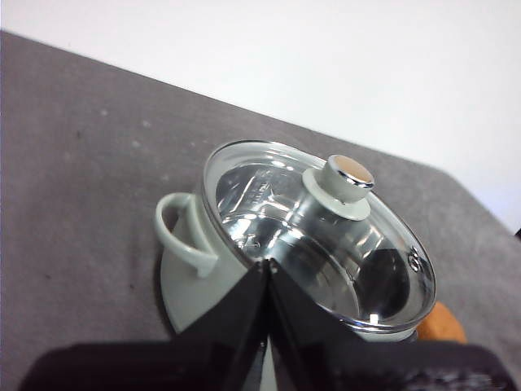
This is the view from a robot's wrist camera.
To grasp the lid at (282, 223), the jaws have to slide right.
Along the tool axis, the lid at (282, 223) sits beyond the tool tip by 0.304 m.
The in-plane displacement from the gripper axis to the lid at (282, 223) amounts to 0.020 m to the right and 0.121 m down.
